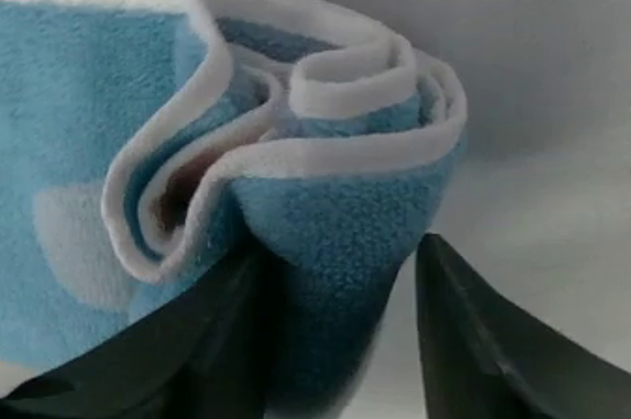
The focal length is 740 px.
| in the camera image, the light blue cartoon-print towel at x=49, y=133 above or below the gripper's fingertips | above |
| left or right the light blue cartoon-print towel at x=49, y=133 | left |
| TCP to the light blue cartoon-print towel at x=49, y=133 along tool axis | 2 centimetres |
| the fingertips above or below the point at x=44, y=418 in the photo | above |
